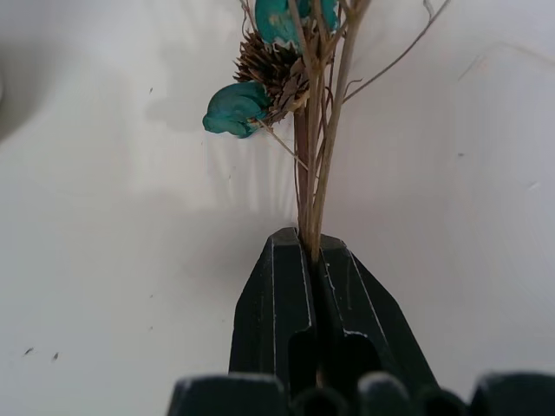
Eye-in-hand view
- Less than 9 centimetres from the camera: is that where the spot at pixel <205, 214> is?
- nope
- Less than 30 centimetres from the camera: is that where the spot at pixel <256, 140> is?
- yep
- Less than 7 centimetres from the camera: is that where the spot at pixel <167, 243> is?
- nope
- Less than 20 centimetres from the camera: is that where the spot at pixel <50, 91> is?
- yep
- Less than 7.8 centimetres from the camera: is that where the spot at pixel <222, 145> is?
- nope
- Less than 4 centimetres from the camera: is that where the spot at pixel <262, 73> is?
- nope
